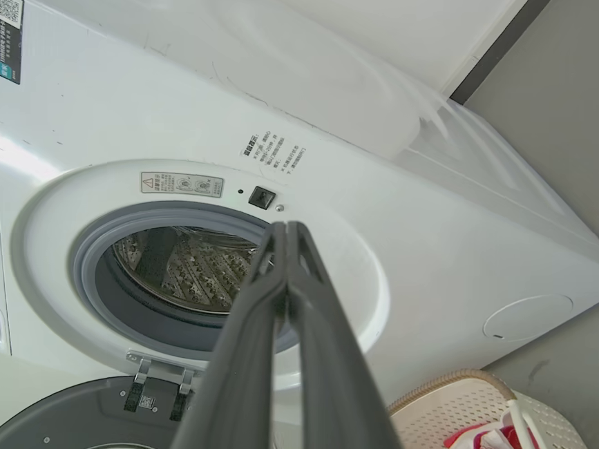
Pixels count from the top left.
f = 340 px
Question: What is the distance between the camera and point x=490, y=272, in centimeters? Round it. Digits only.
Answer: 40

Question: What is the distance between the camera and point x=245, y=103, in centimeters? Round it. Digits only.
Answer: 26

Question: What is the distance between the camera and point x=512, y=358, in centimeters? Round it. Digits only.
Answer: 55

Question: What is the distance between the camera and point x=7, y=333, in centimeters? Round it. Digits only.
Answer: 50

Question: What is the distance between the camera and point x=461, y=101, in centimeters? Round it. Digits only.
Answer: 88

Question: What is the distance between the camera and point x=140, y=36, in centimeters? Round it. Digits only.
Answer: 24

